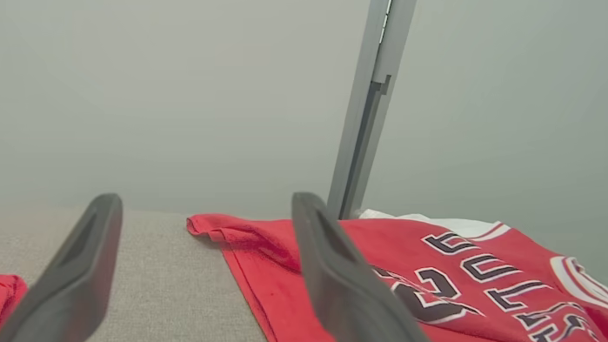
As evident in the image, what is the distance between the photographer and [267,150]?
782 mm

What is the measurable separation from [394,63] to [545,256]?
405 millimetres

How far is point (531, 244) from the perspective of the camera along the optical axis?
51.7 cm

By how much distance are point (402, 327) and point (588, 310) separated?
0.392 m

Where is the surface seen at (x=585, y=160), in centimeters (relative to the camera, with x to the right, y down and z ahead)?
(52.8, -1.9, 92.1)

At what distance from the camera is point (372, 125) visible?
815mm

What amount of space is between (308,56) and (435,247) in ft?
1.384

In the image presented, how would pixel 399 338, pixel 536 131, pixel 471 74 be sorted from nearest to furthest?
pixel 399 338, pixel 471 74, pixel 536 131

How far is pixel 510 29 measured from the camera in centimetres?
79.2

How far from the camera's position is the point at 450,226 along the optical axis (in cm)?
55.9

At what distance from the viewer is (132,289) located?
324 millimetres

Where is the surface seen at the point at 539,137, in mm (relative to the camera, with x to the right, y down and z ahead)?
(428, -62, 883)

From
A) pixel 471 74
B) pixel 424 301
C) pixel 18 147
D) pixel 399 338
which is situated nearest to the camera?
pixel 399 338

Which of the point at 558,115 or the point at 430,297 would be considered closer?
the point at 430,297

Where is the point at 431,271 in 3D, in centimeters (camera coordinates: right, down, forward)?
(11.0, 8.9, 40.5)

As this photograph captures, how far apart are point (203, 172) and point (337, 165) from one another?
0.247 meters

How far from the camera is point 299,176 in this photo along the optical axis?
0.815 metres

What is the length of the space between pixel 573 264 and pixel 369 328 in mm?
466

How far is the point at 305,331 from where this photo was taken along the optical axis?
0.313 meters

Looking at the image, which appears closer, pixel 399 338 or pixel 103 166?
pixel 399 338

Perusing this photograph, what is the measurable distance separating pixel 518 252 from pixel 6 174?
0.793 m

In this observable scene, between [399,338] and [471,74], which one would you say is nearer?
[399,338]

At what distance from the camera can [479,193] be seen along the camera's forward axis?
2.985 ft
